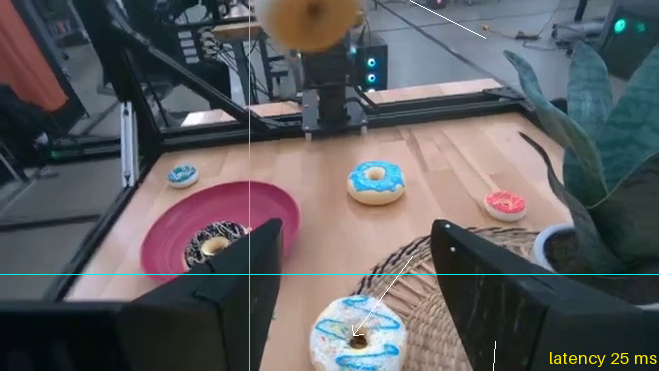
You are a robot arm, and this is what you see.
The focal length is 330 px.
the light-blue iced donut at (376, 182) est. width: 8.2 centimeters
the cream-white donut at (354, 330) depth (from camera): 29.2 centimeters
